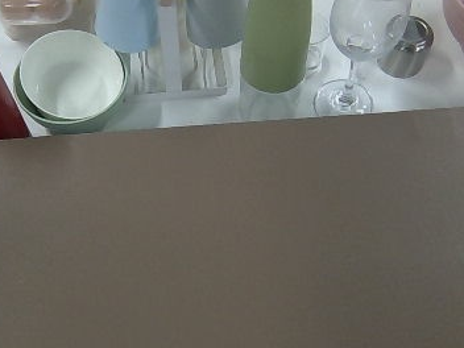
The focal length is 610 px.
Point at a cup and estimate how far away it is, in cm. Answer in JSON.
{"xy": [127, 12], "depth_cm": 64.8}
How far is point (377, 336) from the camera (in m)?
0.513
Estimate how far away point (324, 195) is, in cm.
57.6
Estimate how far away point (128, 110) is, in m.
0.745
